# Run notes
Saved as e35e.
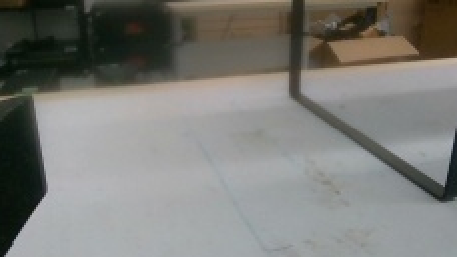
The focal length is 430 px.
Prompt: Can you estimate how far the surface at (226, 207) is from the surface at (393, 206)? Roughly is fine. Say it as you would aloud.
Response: ninety-four millimetres

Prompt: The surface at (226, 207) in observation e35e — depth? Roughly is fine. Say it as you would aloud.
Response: two hundred forty-seven millimetres

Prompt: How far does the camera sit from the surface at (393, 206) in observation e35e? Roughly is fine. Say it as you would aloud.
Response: two hundred fifty millimetres

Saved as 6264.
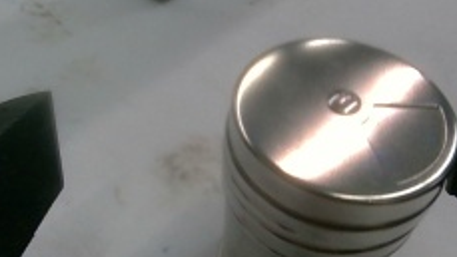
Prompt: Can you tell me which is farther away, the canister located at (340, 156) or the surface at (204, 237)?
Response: the surface at (204, 237)

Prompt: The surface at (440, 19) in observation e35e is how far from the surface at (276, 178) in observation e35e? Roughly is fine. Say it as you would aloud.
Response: two thousand eight hundred fifteen millimetres

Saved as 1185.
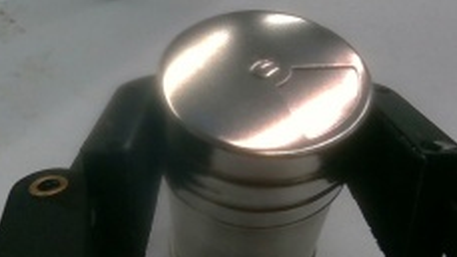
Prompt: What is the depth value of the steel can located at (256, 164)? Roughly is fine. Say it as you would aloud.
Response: seventy-two millimetres

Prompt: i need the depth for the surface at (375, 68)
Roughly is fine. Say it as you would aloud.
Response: two hundred six millimetres

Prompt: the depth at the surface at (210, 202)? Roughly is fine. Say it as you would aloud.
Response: eighty-one millimetres

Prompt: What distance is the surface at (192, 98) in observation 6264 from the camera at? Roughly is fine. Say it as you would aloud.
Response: one hundred ninety-one millimetres

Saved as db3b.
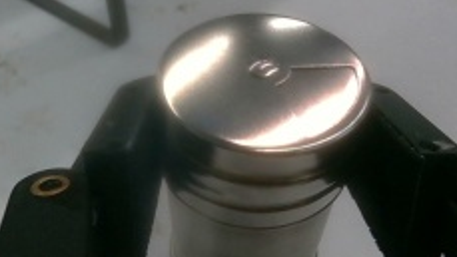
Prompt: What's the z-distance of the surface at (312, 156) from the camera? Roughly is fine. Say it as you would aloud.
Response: seventy-four millimetres

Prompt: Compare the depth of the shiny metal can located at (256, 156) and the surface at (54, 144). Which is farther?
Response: the surface at (54, 144)

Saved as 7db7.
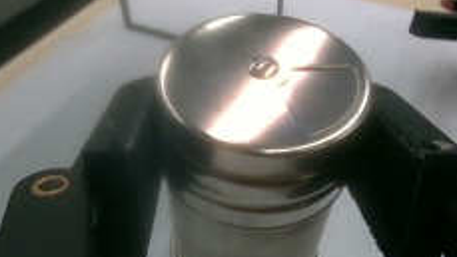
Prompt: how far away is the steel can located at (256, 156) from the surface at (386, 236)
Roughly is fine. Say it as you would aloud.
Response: thirty-three millimetres

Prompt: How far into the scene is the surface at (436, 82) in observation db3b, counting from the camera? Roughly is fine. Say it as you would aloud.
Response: two hundred thirty-eight millimetres

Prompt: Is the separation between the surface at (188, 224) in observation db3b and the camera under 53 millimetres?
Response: no

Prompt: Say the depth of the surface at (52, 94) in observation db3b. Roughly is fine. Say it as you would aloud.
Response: two hundred twenty-three millimetres

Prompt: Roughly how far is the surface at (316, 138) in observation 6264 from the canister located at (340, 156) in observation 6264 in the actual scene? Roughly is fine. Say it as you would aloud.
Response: five millimetres

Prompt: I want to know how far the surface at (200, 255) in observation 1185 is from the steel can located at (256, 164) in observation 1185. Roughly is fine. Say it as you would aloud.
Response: thirty-four millimetres

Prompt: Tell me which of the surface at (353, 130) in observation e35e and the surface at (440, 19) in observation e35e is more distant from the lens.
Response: the surface at (440, 19) in observation e35e

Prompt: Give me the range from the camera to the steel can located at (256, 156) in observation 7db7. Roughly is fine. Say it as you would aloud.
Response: seventy-two millimetres

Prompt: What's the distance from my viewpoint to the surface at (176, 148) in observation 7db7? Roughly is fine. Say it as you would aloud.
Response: seventy-nine millimetres

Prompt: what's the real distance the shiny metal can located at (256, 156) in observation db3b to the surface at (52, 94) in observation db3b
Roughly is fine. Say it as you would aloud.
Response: one hundred eighty-one millimetres

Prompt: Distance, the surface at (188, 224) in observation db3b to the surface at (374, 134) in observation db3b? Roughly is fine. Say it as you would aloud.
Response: forty-two millimetres

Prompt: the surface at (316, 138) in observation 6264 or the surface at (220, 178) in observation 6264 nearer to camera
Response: the surface at (316, 138) in observation 6264

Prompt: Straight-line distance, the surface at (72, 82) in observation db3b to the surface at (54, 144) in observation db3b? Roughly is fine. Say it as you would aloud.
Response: forty-four millimetres

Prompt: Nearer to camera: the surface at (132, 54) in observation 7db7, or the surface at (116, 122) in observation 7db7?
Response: the surface at (116, 122) in observation 7db7

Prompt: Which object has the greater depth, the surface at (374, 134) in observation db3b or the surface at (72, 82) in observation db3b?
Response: the surface at (72, 82) in observation db3b

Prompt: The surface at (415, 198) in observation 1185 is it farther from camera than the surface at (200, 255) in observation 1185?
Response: no

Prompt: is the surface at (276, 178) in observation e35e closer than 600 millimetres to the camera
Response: yes

